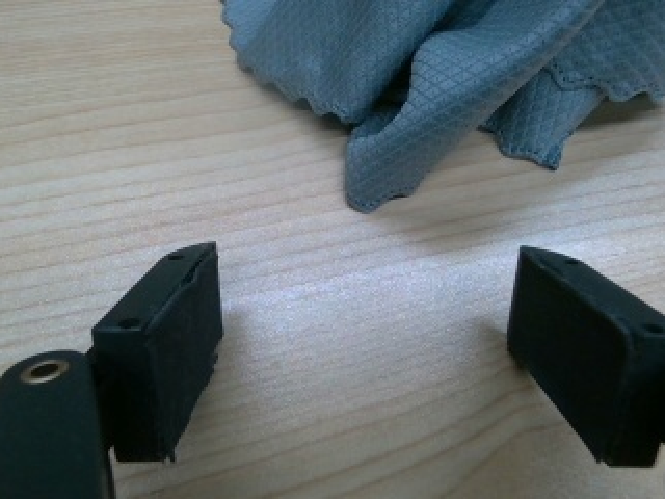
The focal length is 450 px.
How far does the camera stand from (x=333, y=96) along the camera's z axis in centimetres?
12.7

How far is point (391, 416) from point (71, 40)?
0.160 metres

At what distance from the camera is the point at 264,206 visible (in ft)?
0.395

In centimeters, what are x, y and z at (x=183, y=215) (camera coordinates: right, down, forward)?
(-3.9, -0.9, 11.8)

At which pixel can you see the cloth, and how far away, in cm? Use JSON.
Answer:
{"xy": [462, 71], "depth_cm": 9.7}

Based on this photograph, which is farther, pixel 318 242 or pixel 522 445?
pixel 318 242

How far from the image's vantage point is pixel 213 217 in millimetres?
118

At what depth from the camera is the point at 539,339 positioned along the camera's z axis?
81 millimetres

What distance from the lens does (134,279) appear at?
0.355 ft

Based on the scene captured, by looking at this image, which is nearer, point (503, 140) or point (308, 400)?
point (308, 400)

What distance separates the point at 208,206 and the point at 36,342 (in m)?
0.051

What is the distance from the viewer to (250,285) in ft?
0.356

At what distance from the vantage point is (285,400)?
0.096 metres

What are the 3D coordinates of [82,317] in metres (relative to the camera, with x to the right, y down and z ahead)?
(-0.059, 0.016, 0.103)

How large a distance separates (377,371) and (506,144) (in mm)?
77

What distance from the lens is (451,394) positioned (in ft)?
0.320

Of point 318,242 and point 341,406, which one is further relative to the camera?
point 318,242

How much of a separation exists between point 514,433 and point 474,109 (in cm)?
6.9
